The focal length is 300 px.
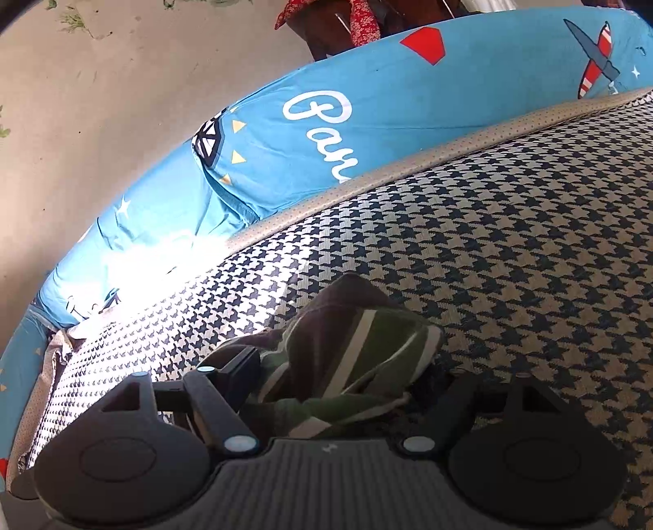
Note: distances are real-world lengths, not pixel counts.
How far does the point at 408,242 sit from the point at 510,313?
116mm

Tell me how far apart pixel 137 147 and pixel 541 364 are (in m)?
1.17

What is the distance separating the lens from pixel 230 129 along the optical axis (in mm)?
358

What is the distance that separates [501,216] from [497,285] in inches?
2.99

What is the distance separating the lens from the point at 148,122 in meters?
0.83

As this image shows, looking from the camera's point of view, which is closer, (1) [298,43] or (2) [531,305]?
(2) [531,305]

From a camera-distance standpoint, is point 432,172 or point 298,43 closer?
point 432,172

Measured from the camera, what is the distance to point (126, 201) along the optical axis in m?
0.42

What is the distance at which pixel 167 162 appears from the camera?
39.0 cm

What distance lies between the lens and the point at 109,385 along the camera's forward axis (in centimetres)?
36.3

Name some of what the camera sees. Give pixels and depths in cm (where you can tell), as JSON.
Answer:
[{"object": "beige wall", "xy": [102, 122], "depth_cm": 70.8}, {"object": "garment", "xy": [347, 338]}]

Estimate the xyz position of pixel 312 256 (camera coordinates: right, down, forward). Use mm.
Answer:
(-17, -27, 315)

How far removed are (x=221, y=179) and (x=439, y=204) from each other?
28.2cm

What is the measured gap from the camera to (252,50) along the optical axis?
1025mm

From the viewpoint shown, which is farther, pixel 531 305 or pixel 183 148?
pixel 183 148

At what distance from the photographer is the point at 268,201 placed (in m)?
0.39

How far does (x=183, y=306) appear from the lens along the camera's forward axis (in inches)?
15.04

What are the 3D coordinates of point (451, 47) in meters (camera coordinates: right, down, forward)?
(0.157, -0.300, 0.279)
